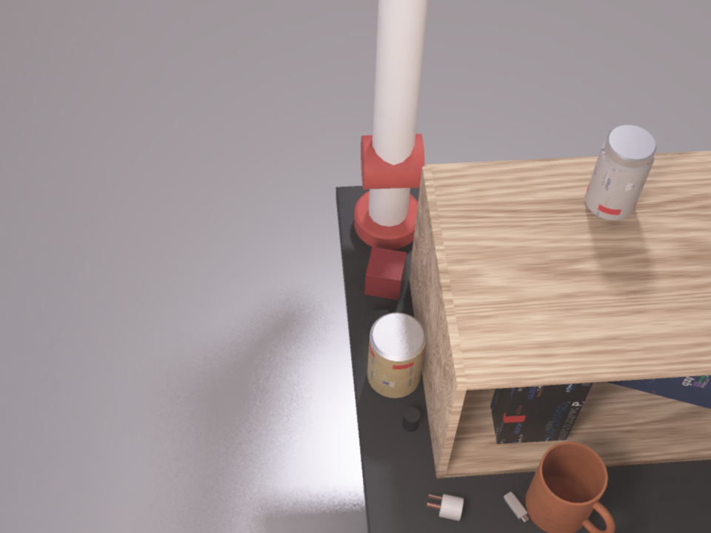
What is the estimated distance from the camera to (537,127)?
246.7cm

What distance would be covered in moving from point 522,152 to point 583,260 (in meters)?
1.293

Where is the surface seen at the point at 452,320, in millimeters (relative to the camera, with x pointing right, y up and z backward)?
(110, -61, -1109)

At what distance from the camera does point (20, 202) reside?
2291 millimetres

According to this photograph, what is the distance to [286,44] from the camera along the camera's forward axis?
262.4 cm

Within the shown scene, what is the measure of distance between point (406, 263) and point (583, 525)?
0.465 m

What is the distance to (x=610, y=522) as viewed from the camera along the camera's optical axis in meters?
1.154

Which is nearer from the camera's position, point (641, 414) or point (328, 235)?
point (641, 414)

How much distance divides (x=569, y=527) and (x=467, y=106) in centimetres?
149.5

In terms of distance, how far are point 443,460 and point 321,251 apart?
106.1 centimetres

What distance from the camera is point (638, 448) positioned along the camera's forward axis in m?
1.286

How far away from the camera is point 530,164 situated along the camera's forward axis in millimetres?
1248

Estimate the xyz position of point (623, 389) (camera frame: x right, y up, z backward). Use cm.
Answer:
(36.9, -16.9, -133.8)

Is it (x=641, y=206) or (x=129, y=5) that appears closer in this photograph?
(x=641, y=206)

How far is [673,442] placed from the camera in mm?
1293

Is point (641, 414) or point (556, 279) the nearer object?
point (556, 279)

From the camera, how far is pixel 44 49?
259.2 centimetres
